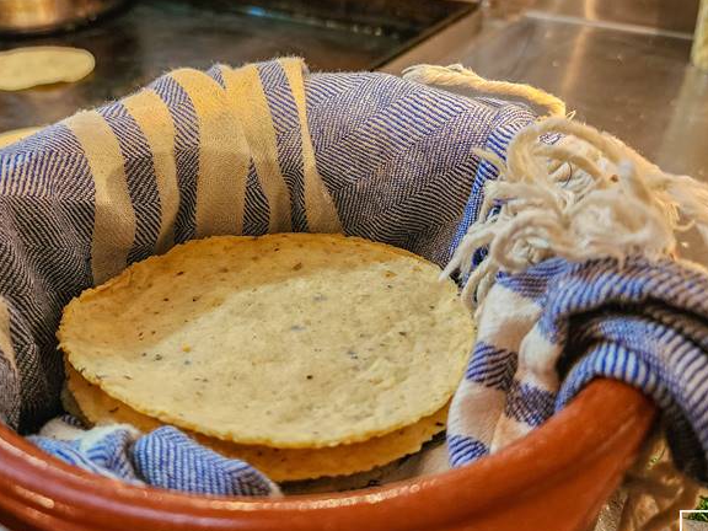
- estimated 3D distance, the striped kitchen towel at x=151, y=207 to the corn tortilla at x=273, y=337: 0.08 metres
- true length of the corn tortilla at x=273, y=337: 0.16 metres
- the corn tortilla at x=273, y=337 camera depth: 0.49 metres
